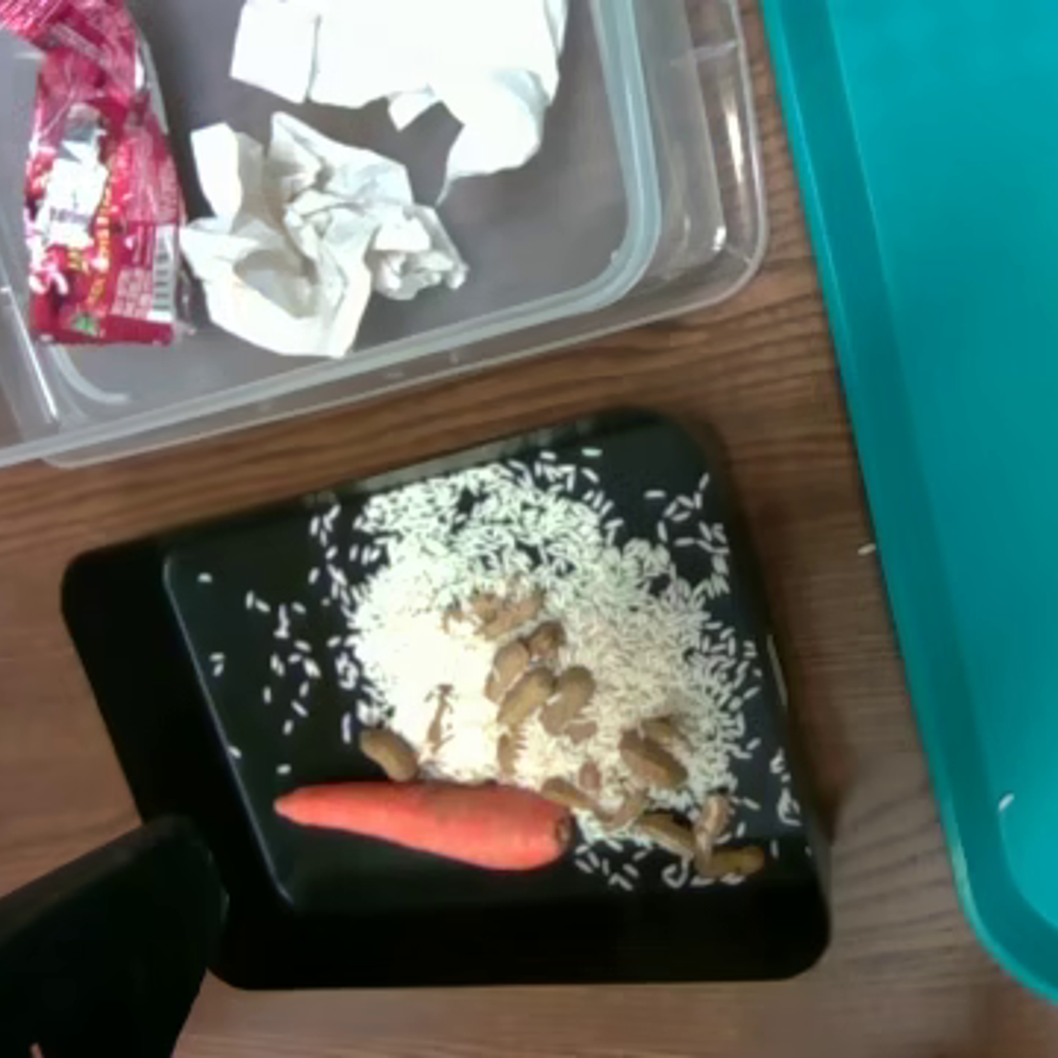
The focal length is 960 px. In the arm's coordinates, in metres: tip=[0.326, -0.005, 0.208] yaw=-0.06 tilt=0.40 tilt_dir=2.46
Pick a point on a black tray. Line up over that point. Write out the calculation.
Black tray: pixel (360, 912)
Where the gripper would land: (891, 501)
Offset right in the picture ≈ -0.212 m
Offset up in the picture ≈ -0.196 m
Picture right, in the arm's axes = (cos(yaw), sin(yaw)) = (cos(-0.06), sin(-0.06)) = (0.998, -0.060)
Picture up, in the arm's axes = (-sin(yaw), cos(yaw)) = (0.060, 0.998)
Move = offset right × picture right + offset up × picture up = -0.212 × (0.998, -0.060) + (-0.196) × (0.060, 0.998) = (-0.223, -0.183) m
New position = tip + move = (0.326, -0.005) + (-0.223, -0.183) = (0.103, -0.188) m
Length of the move = √((-0.223)² + (-0.183)²) = 0.288 m
Lined up before moving (within 0.02 m)? 0.288 ≥ 0.02, so no
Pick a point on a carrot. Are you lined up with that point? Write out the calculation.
Carrot: pixel (498, 827)
Where the gripper would land: (891, 501)
Offset right in the picture ≈ -0.132 m
Offset up in the picture ≈ -0.128 m
Picture right, in the arm's axes = (cos(yaw), sin(yaw)) = (cos(-0.06), sin(-0.06)) = (0.998, -0.060)
Picture up, in the arm's axes = (-sin(yaw), cos(yaw)) = (0.060, 0.998)
Move = offset right × picture right + offset up × picture up = -0.132 × (0.998, -0.060) + (-0.128) × (0.060, 0.998) = (-0.139, -0.120) m
New position = tip + move = (0.326, -0.005) + (-0.139, -0.120) = (0.187, -0.125) m
Length of the move = √((-0.139)² + (-0.120)²) = 0.184 m
Lined up (within 0.02 m)? 0.184 ≥ 0.02, so no
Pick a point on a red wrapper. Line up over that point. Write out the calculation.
Red wrapper: pixel (104, 216)
Where the gripper would land: (891, 501)
Offset right in the picture ≈ -0.272 m
Offset up in the picture ≈ 0.085 m
Picture right, in the arm's axes = (cos(yaw), sin(yaw)) = (cos(-0.06), sin(-0.06)) = (0.998, -0.060)
Picture up, in the arm's axes = (-sin(yaw), cos(yaw)) = (0.060, 0.998)
Move = offset right × picture right + offset up × picture up = -0.272 × (0.998, -0.060) + 0.085 × (0.060, 0.998) = (-0.266, 0.101) m
New position = tip + move = (0.326, -0.005) + (-0.266, 0.101) = (0.060, 0.096) m
Length of the move = √((-0.266)² + 0.101²) = 0.285 m
Lined up before moving (within 0.02 m)? 0.285 ≥ 0.02, so no
